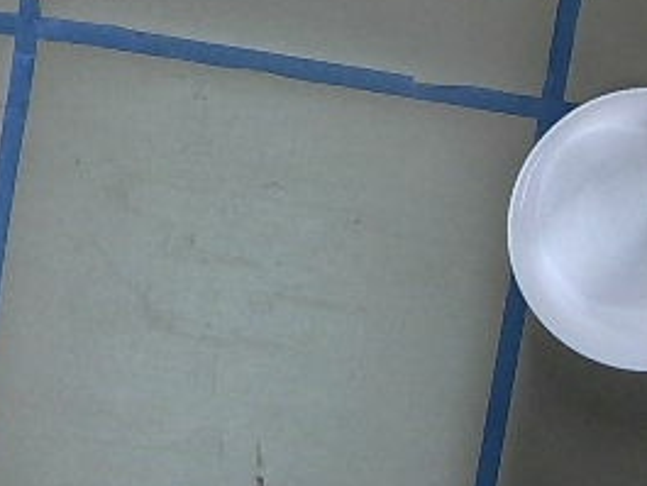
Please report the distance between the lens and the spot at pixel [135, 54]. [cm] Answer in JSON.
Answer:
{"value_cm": 51.7}
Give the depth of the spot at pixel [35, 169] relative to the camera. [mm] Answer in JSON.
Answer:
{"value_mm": 530}
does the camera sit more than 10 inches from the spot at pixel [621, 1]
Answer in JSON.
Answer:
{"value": true}
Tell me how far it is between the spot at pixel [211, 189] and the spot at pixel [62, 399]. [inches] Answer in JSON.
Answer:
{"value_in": 4.7}
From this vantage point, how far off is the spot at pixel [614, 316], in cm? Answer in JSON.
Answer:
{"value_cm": 50.2}
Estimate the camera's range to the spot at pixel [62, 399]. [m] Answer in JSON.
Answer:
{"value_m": 0.546}
